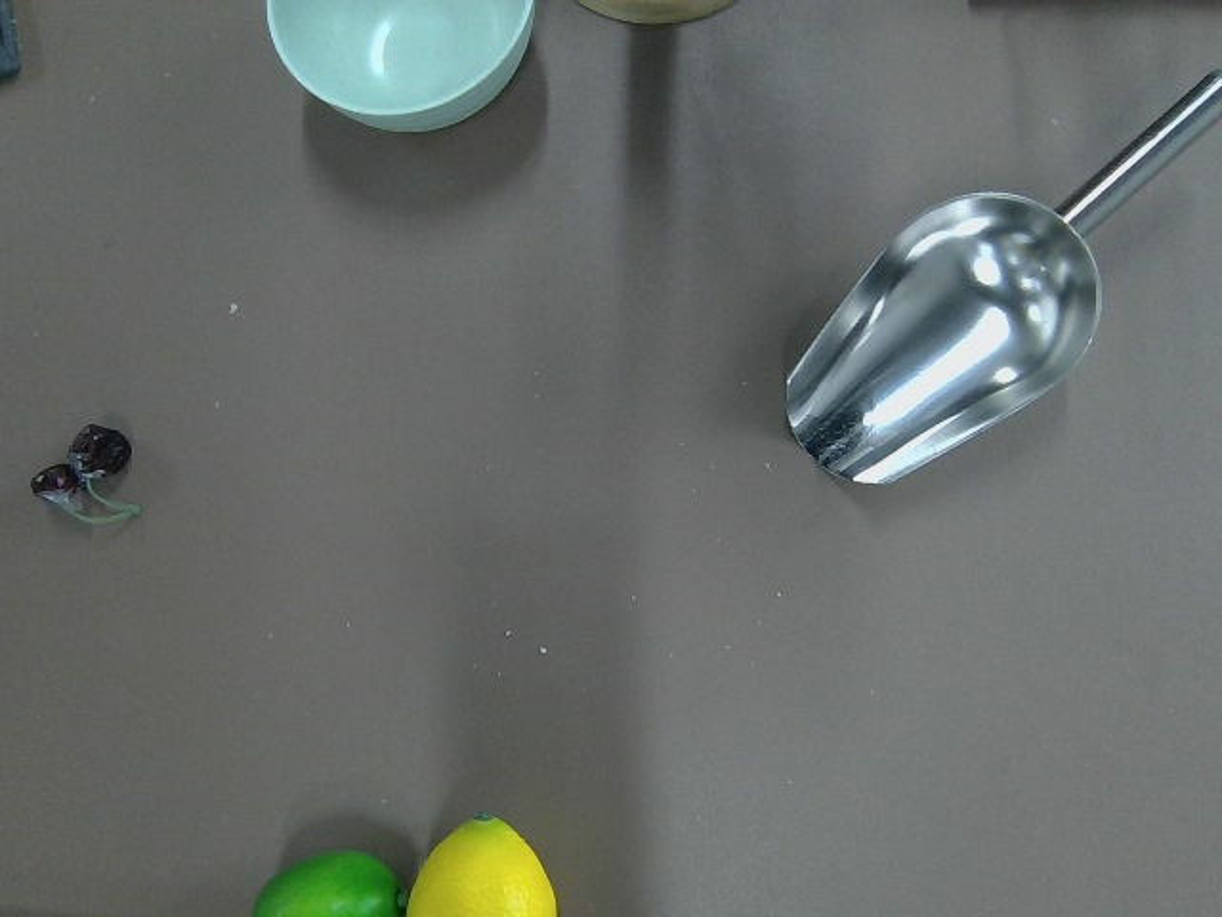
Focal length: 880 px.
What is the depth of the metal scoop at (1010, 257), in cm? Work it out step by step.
True span ≈ 9.1 cm
Opposite edges: (972, 195), (1076, 364)
Apparent span = √((1076 − 972)² + (364 − 195)²) = 198 px
Distance = focal length × true span / apparent span = 880 × 9.1 / 198 = 40.4 cm
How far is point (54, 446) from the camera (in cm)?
47.7
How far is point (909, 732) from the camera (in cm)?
41.7
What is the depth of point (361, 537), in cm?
45.4
